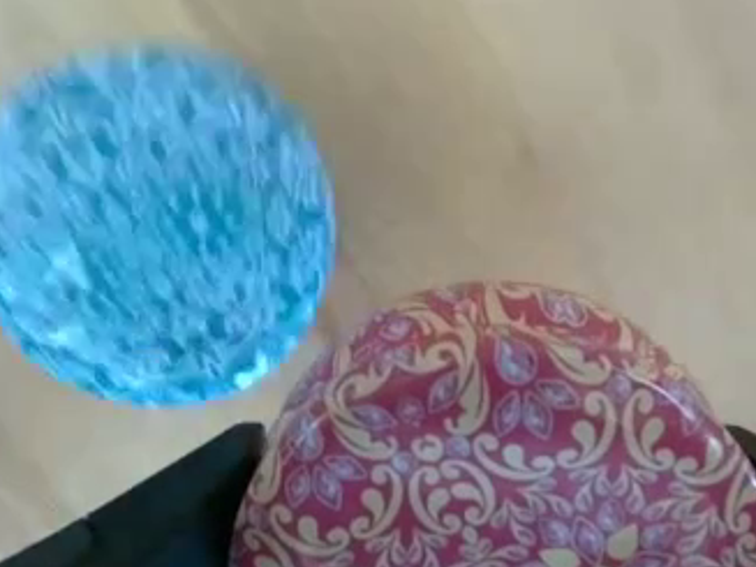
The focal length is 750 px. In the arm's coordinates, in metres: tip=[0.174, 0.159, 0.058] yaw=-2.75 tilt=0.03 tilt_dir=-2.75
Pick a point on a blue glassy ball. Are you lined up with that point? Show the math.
Blue glassy ball: pixel (144, 225)
Spot straight below the gripper: (498, 460)
Gap right in the picture ≈ -0.056 m
Gap up in the picture ≈ 0.030 m
Picture right, in the arm's axes = (cos(yaw), sin(yaw)) = (cos(-2.75), sin(-2.75)) = (-0.924, -0.382)
Picture up, in the arm's axes = (-sin(yaw), cos(yaw)) = (0.382, -0.924)
Move = gap right × picture right + gap up × picture up = -0.056 × (-0.924, -0.382) + 0.030 × (0.382, -0.924) = (0.063, -0.006) m
New position = tip + move = (0.174, 0.159) + (0.063, -0.006) = (0.237, 0.153) m
Distance to move = √(0.063² + (-0.006)²) = 0.063 m
Lined up (within 0.02 m)? 0.063 ≥ 0.02, so no
